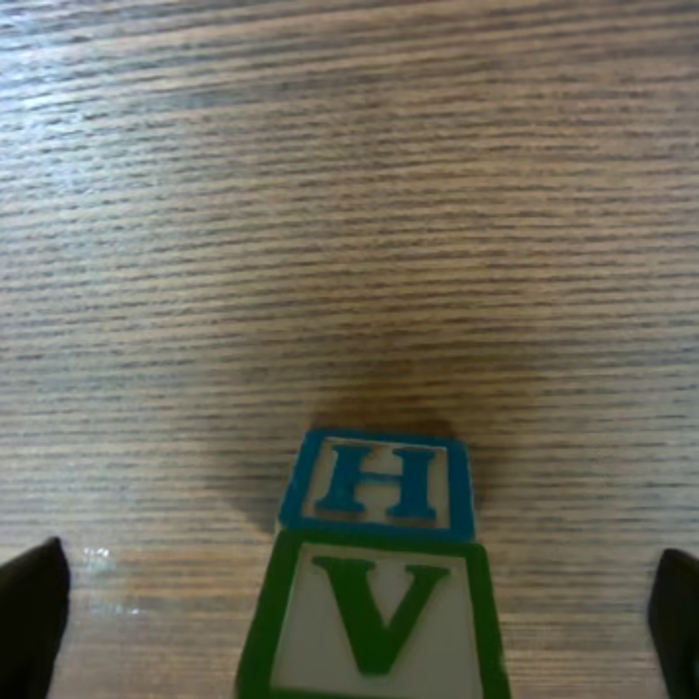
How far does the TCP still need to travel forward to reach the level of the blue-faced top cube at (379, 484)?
Something like 1.1 cm.
